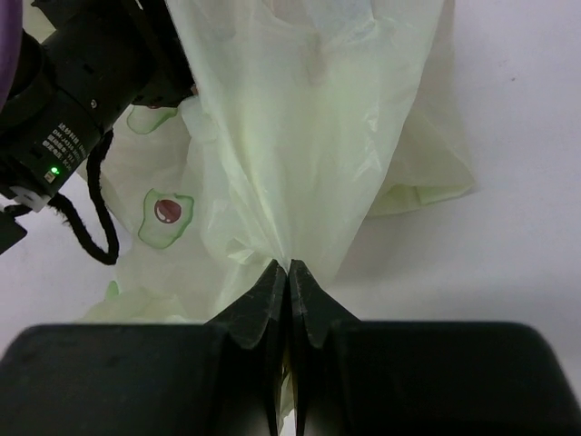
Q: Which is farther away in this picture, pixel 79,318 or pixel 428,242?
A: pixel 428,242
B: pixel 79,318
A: B
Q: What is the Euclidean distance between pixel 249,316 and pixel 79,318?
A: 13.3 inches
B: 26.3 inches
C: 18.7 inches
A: A
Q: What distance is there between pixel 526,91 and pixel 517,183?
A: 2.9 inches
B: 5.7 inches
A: A
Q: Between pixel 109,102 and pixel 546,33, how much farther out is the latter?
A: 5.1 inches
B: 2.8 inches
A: B
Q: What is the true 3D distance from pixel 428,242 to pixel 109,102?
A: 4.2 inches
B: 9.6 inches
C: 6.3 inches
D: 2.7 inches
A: B
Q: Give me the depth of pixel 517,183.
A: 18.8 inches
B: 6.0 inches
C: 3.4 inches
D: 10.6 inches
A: D
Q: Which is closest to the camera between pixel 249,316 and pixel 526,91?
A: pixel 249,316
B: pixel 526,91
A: A
